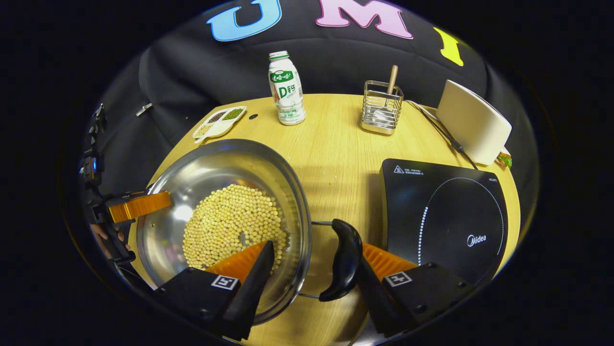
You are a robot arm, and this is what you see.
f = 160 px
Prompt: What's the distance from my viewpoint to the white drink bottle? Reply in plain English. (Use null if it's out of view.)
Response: Along the camera's viewing axis, the white drink bottle is 0.245 meters out.

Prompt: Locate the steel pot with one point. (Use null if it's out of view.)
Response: [201, 178]

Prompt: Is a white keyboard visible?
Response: no

